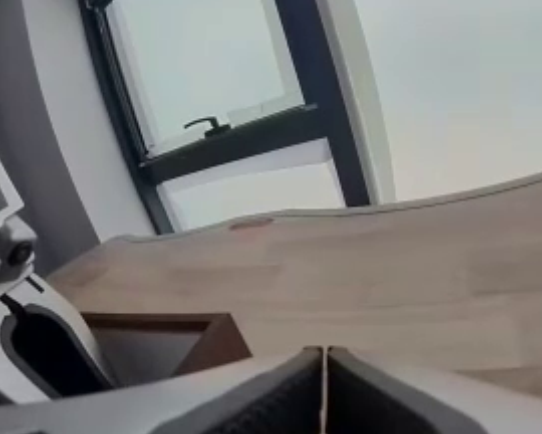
Camera-to-point at (496, 187) range?
A) 38.4 cm B) 72.1 cm
A) 38.4 cm
What distance is the point at (450, 5) from the camera at?
A) 37.0 cm B) 92.6 cm C) 58.5 cm
C) 58.5 cm
I want to know how far the point at (245, 99) is from the camera.
A) 99.5 cm B) 325.2 cm C) 588.1 cm D) 179.8 cm
A) 99.5 cm
Depth estimate for the point at (117, 1), please.
A) 105.8 cm B) 184.9 cm C) 60.5 cm D) 34.6 cm
A) 105.8 cm
Hey, which is nearer the camera, the point at (257, 67) or the point at (161, 51)?
A) the point at (257, 67) B) the point at (161, 51)
A) the point at (257, 67)
Let me check the distance from the point at (450, 5) to the point at (257, 67).
A) 60.3 cm B) 38.9 cm
A) 60.3 cm
Depth reading at the point at (288, 274)?
A) 12.9 cm B) 38.9 cm C) 22.4 cm
B) 38.9 cm
